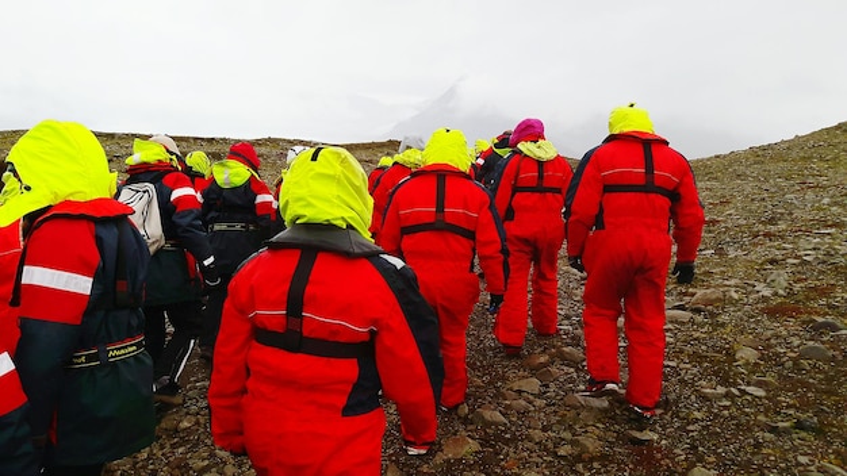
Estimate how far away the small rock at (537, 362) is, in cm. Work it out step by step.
Opposite edges: (524, 362), (549, 362)
Physical span ≈ 33.7 cm
Apparent span = 549 − 524 = 25 px
Focal length ≈ 490 px
Depth = focal length × physical span ÷ apparent span = 490 × 33.7 ÷ 25 = 660.5 cm
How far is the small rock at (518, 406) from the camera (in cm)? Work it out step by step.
Opposite edges: (507, 406), (531, 405)
Physical span ≈ 26.6 cm
Apparent span = √((531 − 507)² + (406 − 405)²) = 24 px
Depth = focal length × physical span ÷ apparent span = 490 × 26.6 ÷ 24 = 543.1 cm
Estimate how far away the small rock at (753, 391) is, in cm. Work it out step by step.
Opposite edges: (738, 386), (765, 395)
Physical span ≈ 30.5 cm
Apparent span = √((765 − 738)² + (395 − 386)²) = 28 px
Depth = focal length × physical span ÷ apparent span = 490 × 30.5 ÷ 28 = 533.8 cm
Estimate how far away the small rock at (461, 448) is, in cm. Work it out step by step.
Opposite edges: (442, 454), (477, 442)
Physical span ≈ 35.9 cm
Apparent span = √((477 − 442)² + (454 − 442)²) = 37 px
Depth = focal length × physical span ÷ apparent span = 490 × 35.9 ÷ 37 = 475.4 cm
